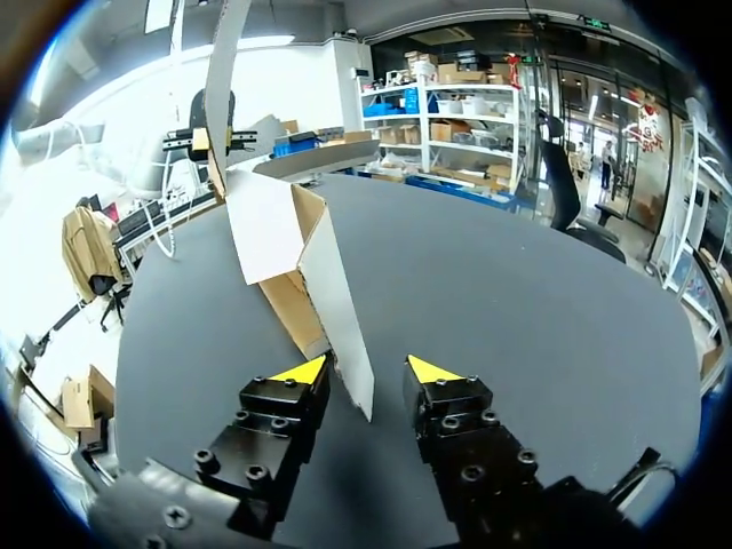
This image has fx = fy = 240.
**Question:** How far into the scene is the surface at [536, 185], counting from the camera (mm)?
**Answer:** 1832

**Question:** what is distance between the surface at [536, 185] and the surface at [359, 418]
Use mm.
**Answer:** 2564

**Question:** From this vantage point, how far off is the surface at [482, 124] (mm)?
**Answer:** 2154

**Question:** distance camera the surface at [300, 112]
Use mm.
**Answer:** 2846

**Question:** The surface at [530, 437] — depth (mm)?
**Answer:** 109

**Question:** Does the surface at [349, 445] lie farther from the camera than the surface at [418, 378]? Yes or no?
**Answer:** yes

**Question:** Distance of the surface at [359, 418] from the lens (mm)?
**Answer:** 144

